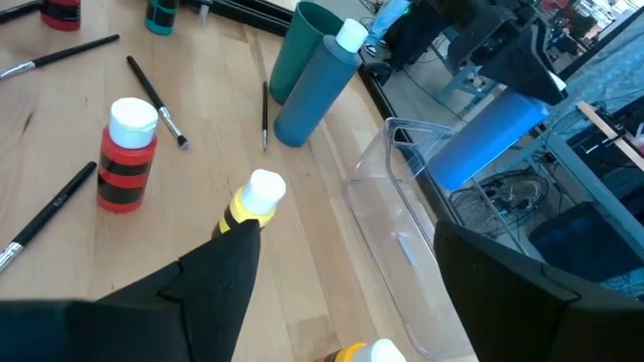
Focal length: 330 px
After a horizontal flip of this photo, the gripper would be on which side of the yellow bottle at (258, 196): left or right?

left

Would a small move of the gripper to the camera's right take it farther from the yellow bottle at (258, 196)?

yes

